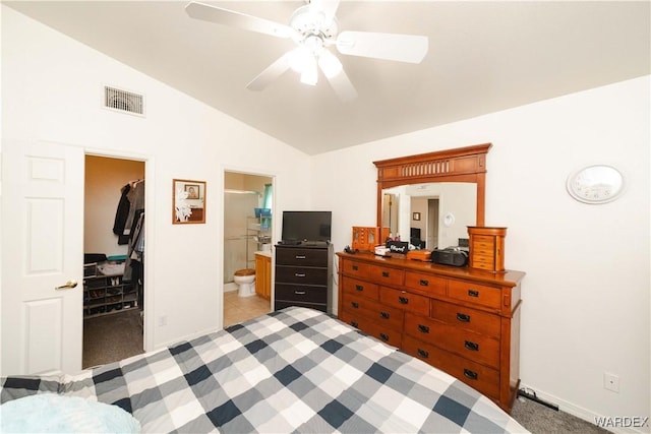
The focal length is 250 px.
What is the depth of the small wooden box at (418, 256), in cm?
236.7
